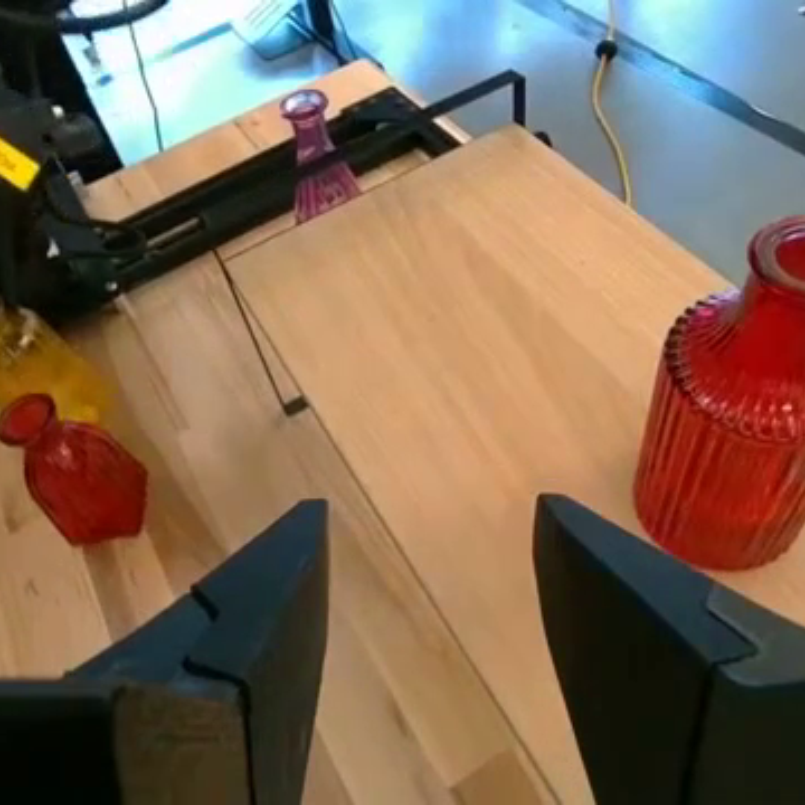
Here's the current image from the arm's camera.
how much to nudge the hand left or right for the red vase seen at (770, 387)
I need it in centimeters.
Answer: 9.9 to the right
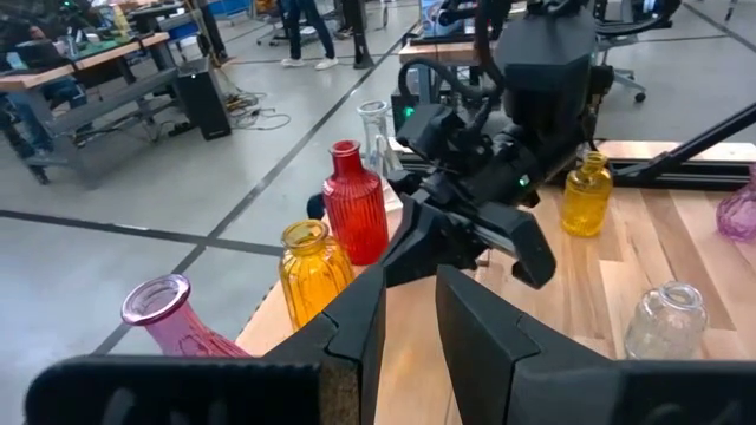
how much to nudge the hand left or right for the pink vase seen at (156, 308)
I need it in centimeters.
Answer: 12.6 to the left
